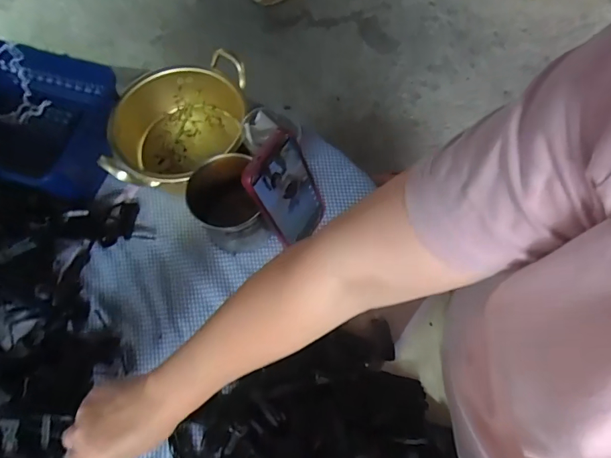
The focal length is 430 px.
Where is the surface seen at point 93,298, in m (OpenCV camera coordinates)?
(-0.259, 0.085, 0.530)

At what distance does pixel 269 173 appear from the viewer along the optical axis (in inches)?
17.26

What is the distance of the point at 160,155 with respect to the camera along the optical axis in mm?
588

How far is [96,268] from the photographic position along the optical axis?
1.809 feet

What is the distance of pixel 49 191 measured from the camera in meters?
0.531

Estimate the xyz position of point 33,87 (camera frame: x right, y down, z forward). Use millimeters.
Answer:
(-396, -207, 634)

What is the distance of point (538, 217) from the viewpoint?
0.674 ft

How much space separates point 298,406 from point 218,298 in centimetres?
16.3

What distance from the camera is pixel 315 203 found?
535 mm

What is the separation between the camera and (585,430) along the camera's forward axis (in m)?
0.188

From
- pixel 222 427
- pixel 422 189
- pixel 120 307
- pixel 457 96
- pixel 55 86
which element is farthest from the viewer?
pixel 457 96

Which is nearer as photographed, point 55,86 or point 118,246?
point 118,246

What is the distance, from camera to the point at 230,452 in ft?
1.457

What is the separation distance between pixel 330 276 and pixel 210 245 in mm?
293

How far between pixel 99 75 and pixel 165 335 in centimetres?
35.1

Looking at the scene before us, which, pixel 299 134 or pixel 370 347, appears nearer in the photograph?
pixel 370 347

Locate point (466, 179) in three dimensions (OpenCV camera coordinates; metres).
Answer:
(0.083, -0.025, 0.224)

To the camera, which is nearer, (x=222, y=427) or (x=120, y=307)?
(x=222, y=427)

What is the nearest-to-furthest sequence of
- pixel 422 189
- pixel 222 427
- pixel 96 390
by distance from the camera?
pixel 422 189 → pixel 96 390 → pixel 222 427

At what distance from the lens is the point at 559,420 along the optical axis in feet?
0.658

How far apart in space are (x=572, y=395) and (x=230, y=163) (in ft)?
1.348

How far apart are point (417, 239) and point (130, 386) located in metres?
0.285

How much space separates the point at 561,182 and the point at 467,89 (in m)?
1.577
